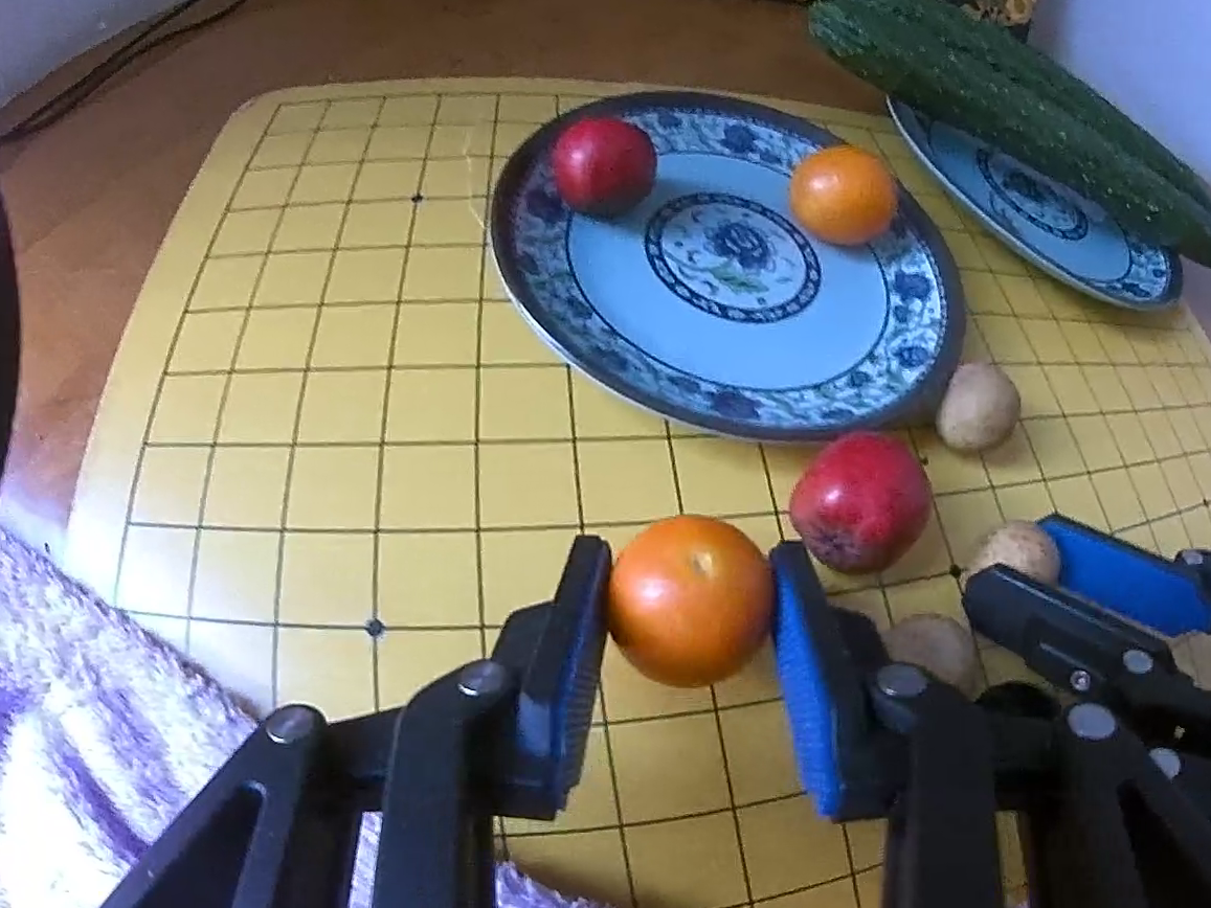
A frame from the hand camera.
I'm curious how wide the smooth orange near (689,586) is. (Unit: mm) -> Around 28mm
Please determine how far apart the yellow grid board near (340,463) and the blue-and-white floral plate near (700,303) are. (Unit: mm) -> Around 107mm
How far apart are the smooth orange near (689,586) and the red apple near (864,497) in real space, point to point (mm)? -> Around 48mm
